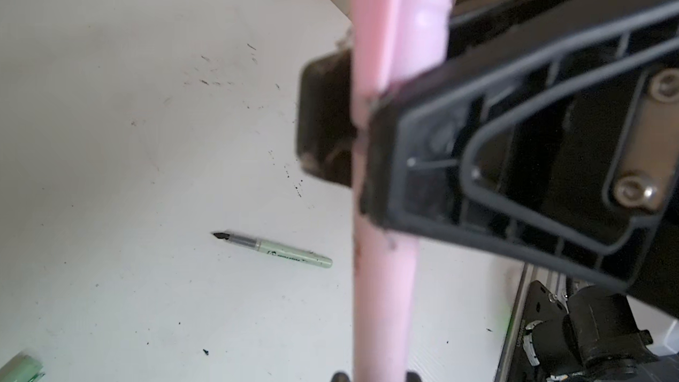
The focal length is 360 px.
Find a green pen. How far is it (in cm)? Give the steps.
Location: (265, 246)
Endpoints: (212, 233), (332, 263)
Apparent span = √((332 − 212)² + (263 − 233)²) = 124 px
Real span ≈ 12.5 cm
Depth = focal length × real span / apparent span = 360 × 12.5 / 124 = 36.3 cm
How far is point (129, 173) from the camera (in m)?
0.338
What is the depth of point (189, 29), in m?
0.457
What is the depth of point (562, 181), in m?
0.084
